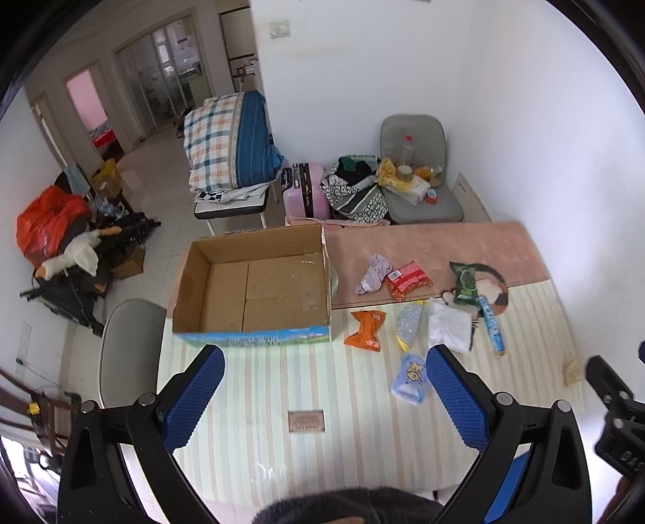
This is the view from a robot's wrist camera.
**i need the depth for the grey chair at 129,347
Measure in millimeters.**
470

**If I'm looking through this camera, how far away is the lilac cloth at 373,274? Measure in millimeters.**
568

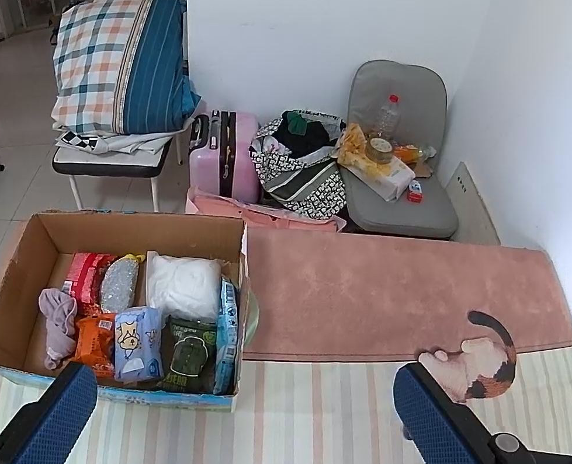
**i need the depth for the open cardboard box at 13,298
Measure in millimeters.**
401

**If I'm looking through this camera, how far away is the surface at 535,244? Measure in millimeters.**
803

